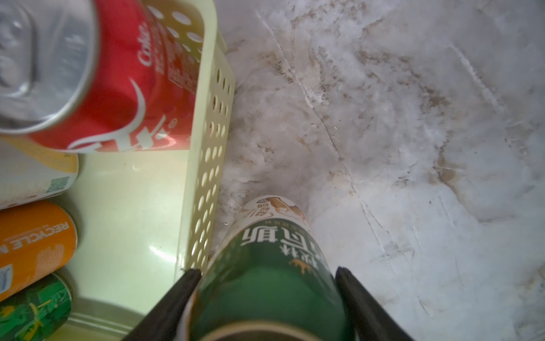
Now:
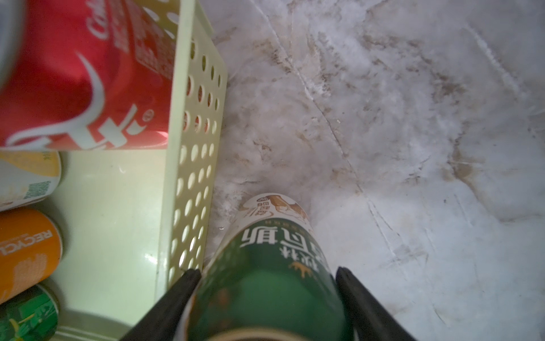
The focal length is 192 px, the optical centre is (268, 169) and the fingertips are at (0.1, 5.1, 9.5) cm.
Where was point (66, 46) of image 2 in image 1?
[123, 73]
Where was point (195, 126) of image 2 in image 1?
[209, 131]
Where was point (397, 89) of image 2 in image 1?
[389, 100]
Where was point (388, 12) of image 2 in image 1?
[381, 31]
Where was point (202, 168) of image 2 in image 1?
[212, 168]
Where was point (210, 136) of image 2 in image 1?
[219, 139]
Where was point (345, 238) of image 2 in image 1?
[340, 234]
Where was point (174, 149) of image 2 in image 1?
[196, 152]
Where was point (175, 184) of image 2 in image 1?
[195, 182]
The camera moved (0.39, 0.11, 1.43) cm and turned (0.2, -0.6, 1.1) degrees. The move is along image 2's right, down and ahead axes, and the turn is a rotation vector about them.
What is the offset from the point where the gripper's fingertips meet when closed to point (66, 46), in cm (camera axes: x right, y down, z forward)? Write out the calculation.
In image 1: (123, 73)
Lens distortion: small
Without the rotation = (123, 73) rotated by (-0.2, 0.6, -1.1) degrees = (125, 77)
Parallax in x = 125 - 66 = 59 px
Pixels from centre = 125 - 268 = -143 px
Depth = (focal length * move right - pixels from centre * move ahead) / parallax = (192 * 0.39 - (-143) * 1.43) / 59 = (74.88 - (-204.49)) / 59 = 279.37 / 59 = 4.7 cm
Right of the camera ~ -5.0 cm
Down from the camera ~ -2.8 cm
From the fingertips = (right, down, depth) - fingertips = (-5.0, -2.8, 4.7) - (0.1, 5.1, 9.5) = (-5.1, -7.9, -4.8) cm
Between the fingers? no
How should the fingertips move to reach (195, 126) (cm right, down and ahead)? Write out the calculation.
In image 1: (209, 131)
Lens distortion: small
Without the rotation = (209, 131) rotated by (-0.2, 0.6, -1.1) degrees = (211, 133)
Parallax in x = 211 - 195 = 16 px
Pixels from centre = 211 - 268 = -57 px
Depth = (focal length * move right - pixels from centre * move ahead) / parallax = (192 * 0.39 - (-57) * 1.43) / 16 = (74.88 - (-81.51)) / 16 = 156.39 / 16 = 9.8 cm
Right of the camera ~ -3.7 cm
Down from the camera ~ -2.0 cm
From the fingertips = (right, down, depth) - fingertips = (-3.7, -2.0, 9.8) - (0.1, 5.1, 9.5) = (-3.8, -7.1, 0.3) cm
Between the fingers? no
